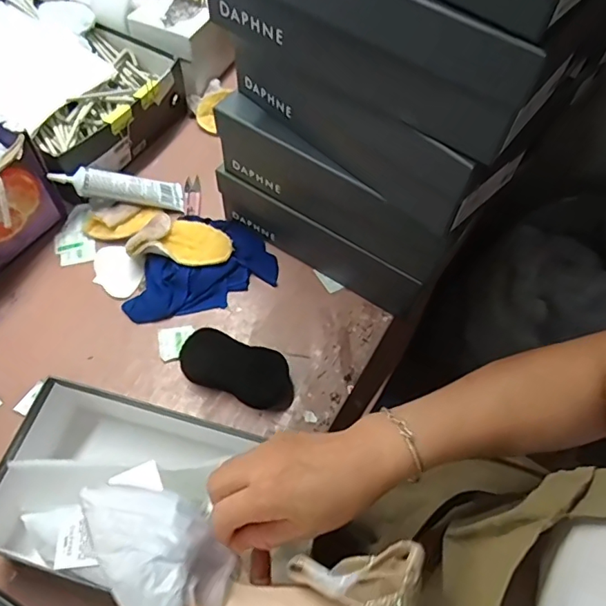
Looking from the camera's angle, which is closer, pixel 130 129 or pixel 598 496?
pixel 598 496

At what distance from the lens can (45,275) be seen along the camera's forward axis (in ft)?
2.169

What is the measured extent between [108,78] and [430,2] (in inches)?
21.98

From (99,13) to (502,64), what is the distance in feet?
2.224

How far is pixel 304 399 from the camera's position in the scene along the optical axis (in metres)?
0.587

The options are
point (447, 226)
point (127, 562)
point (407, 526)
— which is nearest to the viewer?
point (127, 562)

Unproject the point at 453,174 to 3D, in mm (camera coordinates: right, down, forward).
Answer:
(121, -103, 407)

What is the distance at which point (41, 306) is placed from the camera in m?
0.637

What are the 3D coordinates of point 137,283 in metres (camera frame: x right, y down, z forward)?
(-0.215, -0.026, 0.655)

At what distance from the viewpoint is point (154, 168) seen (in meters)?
0.766

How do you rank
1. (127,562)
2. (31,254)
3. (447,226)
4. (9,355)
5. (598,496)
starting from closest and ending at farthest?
(598,496) < (127,562) < (447,226) < (9,355) < (31,254)

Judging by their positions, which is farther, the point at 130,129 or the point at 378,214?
the point at 130,129

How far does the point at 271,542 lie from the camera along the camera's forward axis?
34.9cm

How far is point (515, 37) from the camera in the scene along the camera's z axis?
30.5 centimetres

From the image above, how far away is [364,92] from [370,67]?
24 millimetres

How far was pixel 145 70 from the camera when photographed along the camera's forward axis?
2.583 ft

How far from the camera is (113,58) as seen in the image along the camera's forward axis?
78.7cm

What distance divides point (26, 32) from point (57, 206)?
299mm

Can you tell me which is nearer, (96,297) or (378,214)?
(378,214)

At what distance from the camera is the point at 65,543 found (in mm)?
427

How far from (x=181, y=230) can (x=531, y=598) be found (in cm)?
54.0

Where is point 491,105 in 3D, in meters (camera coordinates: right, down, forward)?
(0.126, -0.132, 0.336)

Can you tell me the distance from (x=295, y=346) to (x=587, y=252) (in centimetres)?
58.6
